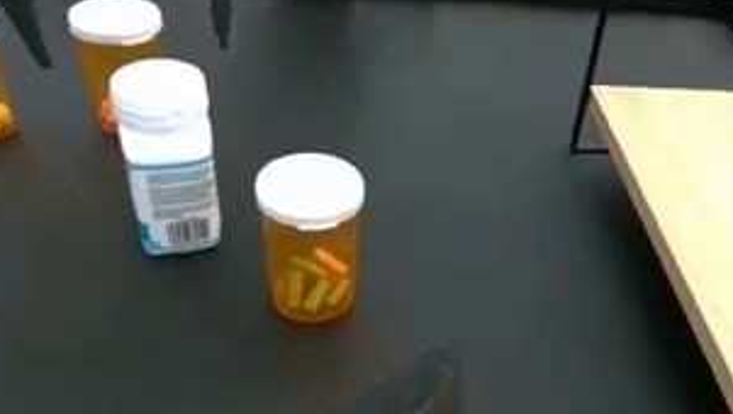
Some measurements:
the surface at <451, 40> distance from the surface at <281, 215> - 12 inches
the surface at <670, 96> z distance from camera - 18 inches
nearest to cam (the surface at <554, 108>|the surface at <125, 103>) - the surface at <125, 103>
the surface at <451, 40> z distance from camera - 24 inches
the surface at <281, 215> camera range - 13 inches
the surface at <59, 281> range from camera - 16 inches
